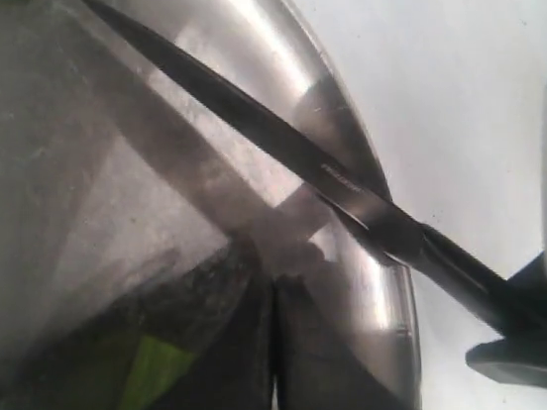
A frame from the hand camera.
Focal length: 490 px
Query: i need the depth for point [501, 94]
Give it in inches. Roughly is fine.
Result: 12
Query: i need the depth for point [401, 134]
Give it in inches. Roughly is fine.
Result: 9
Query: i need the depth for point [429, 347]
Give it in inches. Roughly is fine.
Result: 8
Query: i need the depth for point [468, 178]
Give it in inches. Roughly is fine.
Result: 10
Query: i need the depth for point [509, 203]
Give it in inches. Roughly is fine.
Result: 11
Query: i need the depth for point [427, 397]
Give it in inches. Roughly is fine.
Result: 7
